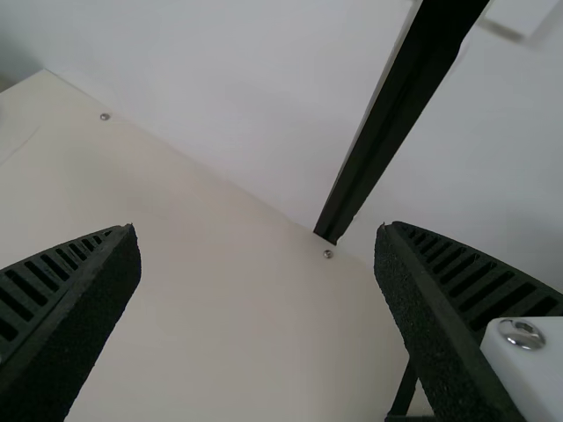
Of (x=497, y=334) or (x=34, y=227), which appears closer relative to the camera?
(x=497, y=334)

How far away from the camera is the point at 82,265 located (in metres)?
0.088

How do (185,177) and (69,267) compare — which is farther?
(185,177)

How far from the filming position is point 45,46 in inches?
22.14

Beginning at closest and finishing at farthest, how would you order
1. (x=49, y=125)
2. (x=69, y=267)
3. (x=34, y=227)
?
(x=69, y=267)
(x=34, y=227)
(x=49, y=125)

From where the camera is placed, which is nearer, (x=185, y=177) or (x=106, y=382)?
(x=106, y=382)

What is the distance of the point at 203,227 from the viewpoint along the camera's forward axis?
504mm

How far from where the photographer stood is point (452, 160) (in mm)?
308

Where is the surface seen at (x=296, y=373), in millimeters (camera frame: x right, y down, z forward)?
(17, 199, 421)

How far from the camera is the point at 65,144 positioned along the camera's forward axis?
1.782 feet

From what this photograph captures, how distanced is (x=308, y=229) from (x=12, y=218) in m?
0.414

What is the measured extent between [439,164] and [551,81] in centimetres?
10.7

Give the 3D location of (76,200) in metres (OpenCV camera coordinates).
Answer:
(-0.298, -0.015, 0.498)

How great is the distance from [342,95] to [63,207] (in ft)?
1.367

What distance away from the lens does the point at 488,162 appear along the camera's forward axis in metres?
0.291

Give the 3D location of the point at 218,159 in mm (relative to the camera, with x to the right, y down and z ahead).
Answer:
(-96, -77, 525)

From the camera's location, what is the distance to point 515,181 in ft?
0.952

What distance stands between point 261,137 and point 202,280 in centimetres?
20.5

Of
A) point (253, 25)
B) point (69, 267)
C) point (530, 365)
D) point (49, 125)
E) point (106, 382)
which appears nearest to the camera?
point (530, 365)

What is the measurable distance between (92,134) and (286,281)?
1.295ft

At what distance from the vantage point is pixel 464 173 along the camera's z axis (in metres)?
0.311

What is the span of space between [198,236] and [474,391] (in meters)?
0.463

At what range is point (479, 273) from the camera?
0.083 m
